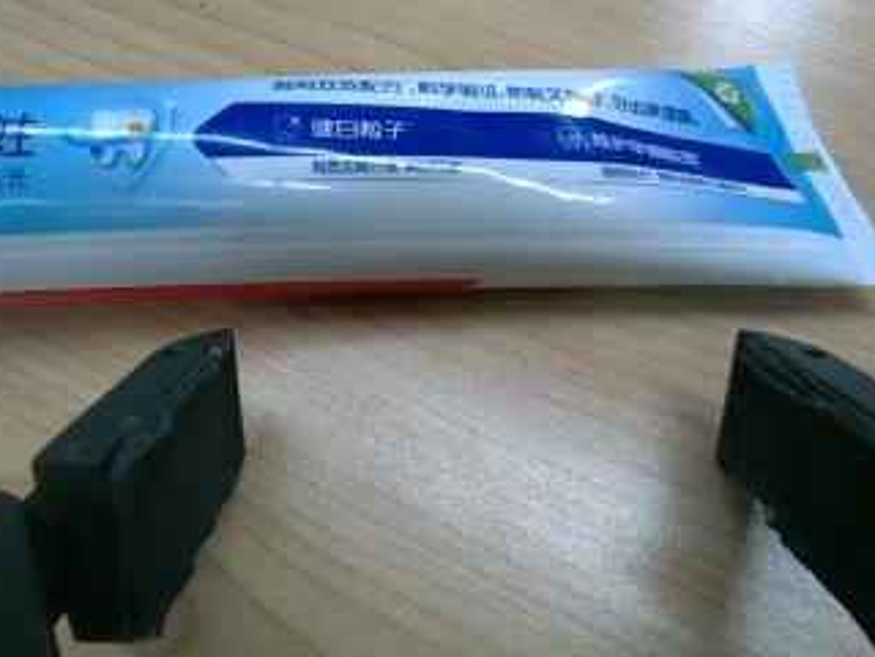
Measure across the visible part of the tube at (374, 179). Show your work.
Real span ~ 3.6 cm
Endpoints: (373, 77), (377, 285)
Span in pixels = sqrt((377 - 373)**2 + (285 - 77)**2) = 208 px
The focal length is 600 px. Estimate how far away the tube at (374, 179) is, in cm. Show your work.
Depth = focal length * real span / span in pixels = 600 * 3.6 / 208 = 10.4 cm
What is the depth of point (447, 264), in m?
0.104
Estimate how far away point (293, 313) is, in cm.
11.7
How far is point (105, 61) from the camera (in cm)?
15.2
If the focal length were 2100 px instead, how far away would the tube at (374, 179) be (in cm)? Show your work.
Depth = focal length * real span / span in pixels = 2100 * 3.6 / 208 = 36.3 cm
